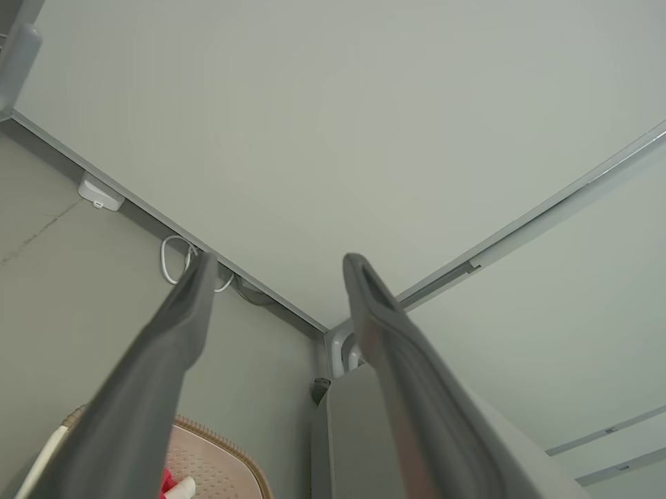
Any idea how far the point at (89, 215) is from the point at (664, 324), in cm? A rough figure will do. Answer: about 156 centimetres
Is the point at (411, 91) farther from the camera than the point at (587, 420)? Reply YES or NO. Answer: NO
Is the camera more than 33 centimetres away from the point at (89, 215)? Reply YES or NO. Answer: YES
